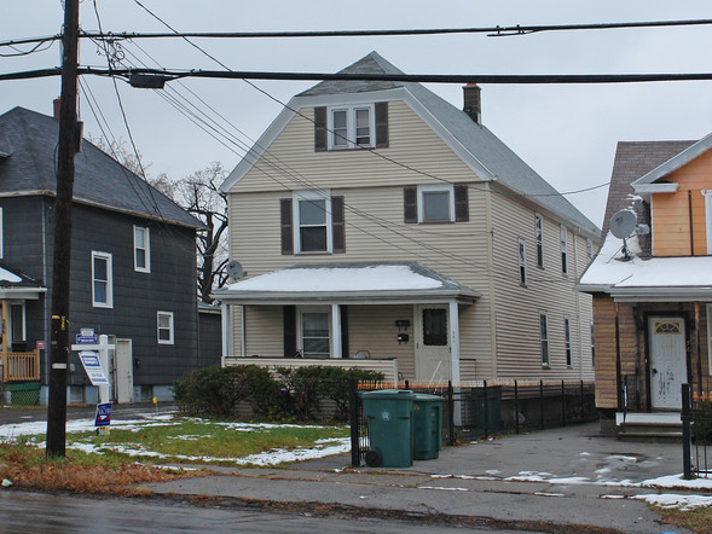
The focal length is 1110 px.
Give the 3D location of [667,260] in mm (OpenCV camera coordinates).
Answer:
(6908, -143, 24269)

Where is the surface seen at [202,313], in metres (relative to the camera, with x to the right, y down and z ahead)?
(-6.00, 1.81, 43.82)

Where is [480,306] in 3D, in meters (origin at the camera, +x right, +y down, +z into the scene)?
(3.40, 1.07, 30.17)

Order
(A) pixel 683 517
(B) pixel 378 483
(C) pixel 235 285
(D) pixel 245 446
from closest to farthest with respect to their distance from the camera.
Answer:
(A) pixel 683 517 → (B) pixel 378 483 → (D) pixel 245 446 → (C) pixel 235 285

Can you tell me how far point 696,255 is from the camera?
24.4 meters

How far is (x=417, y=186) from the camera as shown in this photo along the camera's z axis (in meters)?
30.8

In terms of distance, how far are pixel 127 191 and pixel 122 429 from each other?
17.4 m

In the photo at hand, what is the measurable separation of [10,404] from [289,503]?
20.1m

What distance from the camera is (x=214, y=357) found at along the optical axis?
4451 cm

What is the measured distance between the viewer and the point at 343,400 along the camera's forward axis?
25101 mm

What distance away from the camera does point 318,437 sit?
2139 cm

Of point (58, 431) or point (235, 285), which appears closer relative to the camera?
point (58, 431)

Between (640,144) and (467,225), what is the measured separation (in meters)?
5.19

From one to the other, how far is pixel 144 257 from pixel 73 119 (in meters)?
21.9

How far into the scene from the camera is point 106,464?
16197 millimetres

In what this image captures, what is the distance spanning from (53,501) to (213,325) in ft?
102

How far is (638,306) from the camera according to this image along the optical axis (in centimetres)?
2424

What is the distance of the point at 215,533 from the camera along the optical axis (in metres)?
11.3

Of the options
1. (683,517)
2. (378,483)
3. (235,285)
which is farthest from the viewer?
(235,285)

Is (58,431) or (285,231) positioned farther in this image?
(285,231)

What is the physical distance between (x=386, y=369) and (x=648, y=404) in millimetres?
5989

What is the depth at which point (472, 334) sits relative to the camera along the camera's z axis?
3020cm
